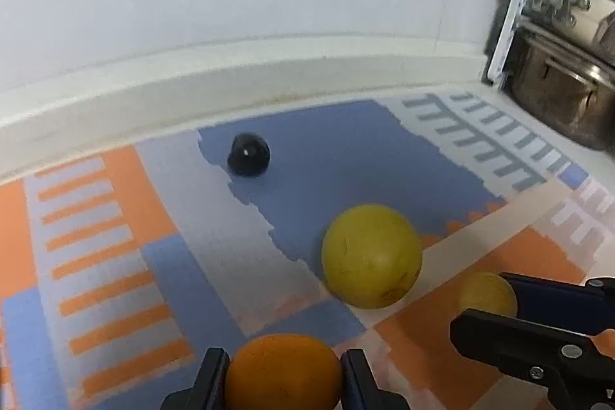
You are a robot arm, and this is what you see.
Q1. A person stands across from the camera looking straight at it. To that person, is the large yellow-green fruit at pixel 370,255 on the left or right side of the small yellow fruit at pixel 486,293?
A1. Right

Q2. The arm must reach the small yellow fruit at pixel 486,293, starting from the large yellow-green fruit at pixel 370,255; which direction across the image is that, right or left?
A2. Right

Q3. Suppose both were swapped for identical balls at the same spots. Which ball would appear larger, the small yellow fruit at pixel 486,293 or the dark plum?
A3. The small yellow fruit

